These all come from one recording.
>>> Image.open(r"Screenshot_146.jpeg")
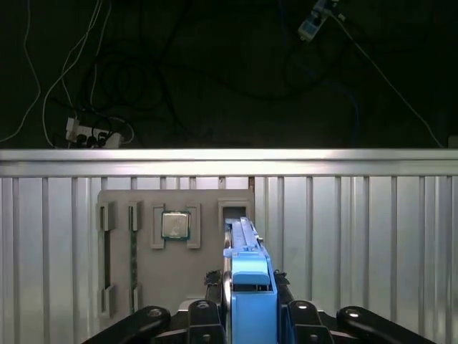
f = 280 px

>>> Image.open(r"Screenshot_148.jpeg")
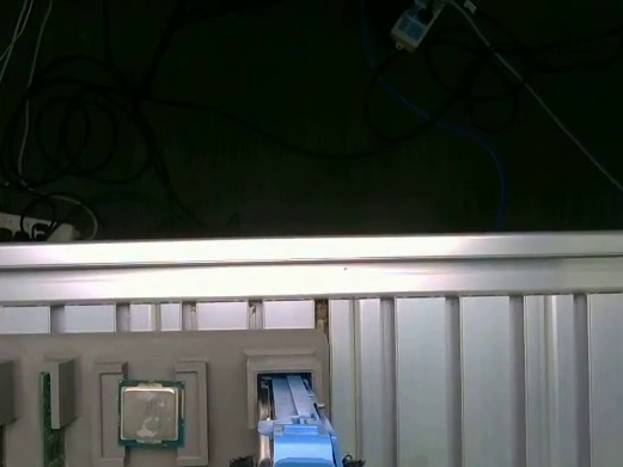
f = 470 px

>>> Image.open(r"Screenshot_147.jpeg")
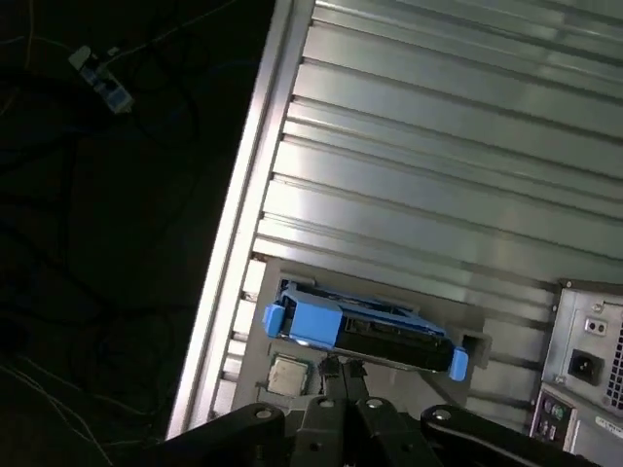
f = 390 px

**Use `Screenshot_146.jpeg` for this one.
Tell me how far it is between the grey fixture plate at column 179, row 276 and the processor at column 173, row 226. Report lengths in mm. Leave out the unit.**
70

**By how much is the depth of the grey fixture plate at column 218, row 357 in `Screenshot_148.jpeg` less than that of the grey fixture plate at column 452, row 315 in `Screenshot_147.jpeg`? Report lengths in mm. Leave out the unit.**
94

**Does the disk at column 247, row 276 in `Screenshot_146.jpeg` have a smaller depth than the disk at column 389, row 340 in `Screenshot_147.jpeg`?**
Yes

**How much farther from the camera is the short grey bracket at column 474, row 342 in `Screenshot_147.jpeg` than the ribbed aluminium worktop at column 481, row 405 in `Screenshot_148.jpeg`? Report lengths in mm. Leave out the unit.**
57

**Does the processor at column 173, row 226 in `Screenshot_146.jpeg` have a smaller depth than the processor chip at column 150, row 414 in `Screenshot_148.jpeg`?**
No

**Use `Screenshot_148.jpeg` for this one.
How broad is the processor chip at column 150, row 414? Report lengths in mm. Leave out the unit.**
36

